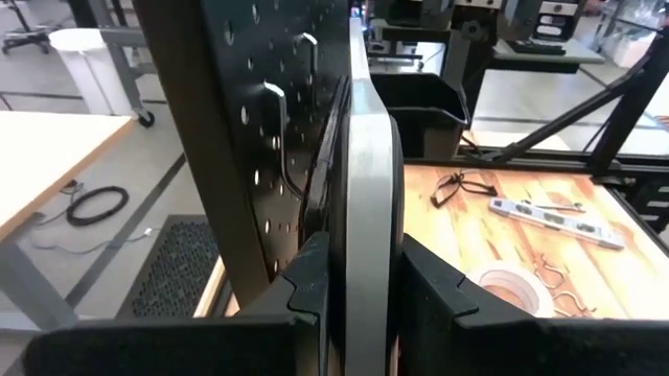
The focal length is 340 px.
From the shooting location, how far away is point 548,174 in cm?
77.0

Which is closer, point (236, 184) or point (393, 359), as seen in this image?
point (393, 359)

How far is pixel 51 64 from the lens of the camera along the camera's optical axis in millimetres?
3436

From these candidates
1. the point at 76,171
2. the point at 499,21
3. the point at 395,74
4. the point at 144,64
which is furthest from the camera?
the point at 144,64

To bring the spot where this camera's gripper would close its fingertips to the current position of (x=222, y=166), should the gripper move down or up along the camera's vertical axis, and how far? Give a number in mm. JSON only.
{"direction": "up", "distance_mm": 28}

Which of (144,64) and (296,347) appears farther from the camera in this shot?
(144,64)

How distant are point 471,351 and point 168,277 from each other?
2.939 feet

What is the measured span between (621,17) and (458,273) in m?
5.741

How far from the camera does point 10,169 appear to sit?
794 mm

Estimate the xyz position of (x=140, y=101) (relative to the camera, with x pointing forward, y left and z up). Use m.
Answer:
(2.654, 1.554, 0.709)

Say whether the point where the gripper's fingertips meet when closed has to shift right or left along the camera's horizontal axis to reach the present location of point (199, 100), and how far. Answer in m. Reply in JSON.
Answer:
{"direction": "left", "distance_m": 0.055}

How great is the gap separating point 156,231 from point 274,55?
189.4 centimetres

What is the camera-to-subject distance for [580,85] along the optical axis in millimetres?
3464

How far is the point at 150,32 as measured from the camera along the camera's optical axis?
9.5 centimetres

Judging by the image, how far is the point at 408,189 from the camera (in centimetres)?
71.7

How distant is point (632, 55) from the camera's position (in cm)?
386.9

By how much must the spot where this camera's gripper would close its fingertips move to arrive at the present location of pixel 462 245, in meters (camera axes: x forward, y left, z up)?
(0.486, -0.211, -0.077)

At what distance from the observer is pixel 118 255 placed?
164.5cm

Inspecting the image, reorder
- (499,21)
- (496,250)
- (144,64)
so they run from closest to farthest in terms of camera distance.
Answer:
(499,21) < (496,250) < (144,64)

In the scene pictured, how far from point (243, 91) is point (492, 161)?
2.497ft

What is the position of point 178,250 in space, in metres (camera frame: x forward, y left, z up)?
(0.889, 0.419, -0.155)

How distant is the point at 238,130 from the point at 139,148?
271.4 centimetres

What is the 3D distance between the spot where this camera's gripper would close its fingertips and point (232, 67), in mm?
76

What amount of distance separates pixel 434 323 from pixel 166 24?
0.103m

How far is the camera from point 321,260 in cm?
8.3

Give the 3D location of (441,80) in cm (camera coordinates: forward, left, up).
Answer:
(36.5, -11.3, 12.0)

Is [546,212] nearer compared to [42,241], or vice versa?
[546,212]
